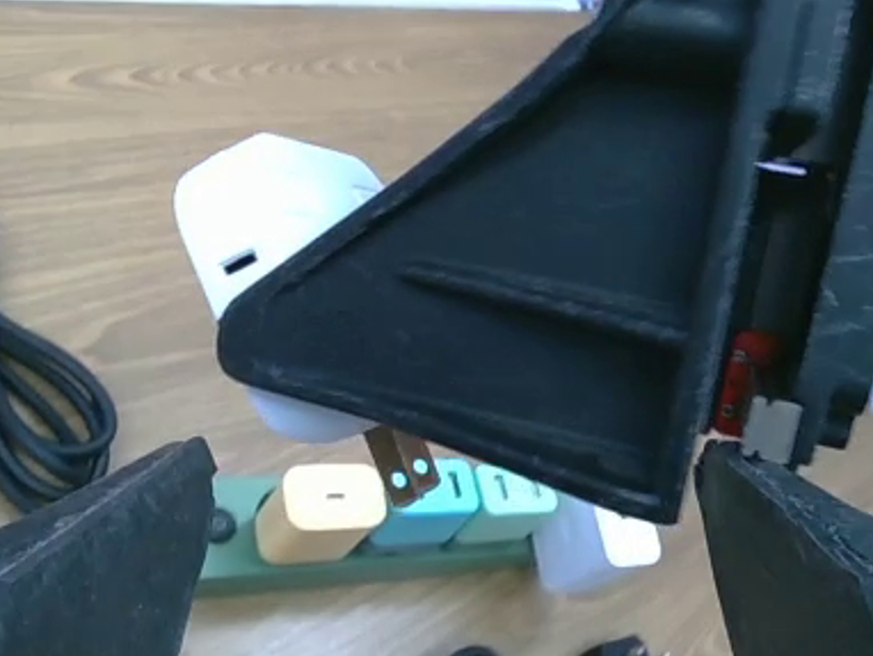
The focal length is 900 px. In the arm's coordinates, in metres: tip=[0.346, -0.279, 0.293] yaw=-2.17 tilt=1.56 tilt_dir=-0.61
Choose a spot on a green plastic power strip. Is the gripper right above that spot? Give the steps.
Green plastic power strip: pixel (234, 570)
Where the gripper would land: (456, 457)
Error right in the picture ≈ 0.013 m (measured parallel to the ground, though from here the point appears left of the landing spot)
Error up in the picture ≈ 0.083 m (measured parallel to the ground, though from here the point appears below the landing spot)
Picture right, in the arm's axes = (cos(yaw), sin(yaw)) = (cos(-2.17), sin(-2.17)) = (-0.564, -0.826)
Picture up, in the arm's axes = (-sin(yaw), cos(yaw)) = (0.826, -0.564)
Move = error right × picture right + error up × picture up = 0.013 × (-0.564, -0.826) + 0.083 × (0.826, -0.564) = (0.061, -0.058) m
Target = tip + move = (0.346, -0.279) + (0.061, -0.058) = (0.407, -0.337) m
Length of the move = √(0.061² + (-0.058)²) = 0.084 m
Lined up (within 0.02 m)? 0.084 ≥ 0.02, so no
